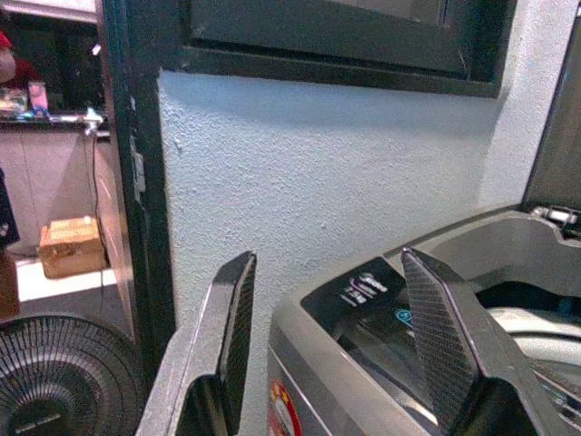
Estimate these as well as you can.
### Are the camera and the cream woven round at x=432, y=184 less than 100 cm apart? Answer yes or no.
I can't see the cream woven round here.

### between pixel x=339, y=151 and pixel x=506, y=114 which is further from camera
Tell me briefly.
pixel x=506, y=114

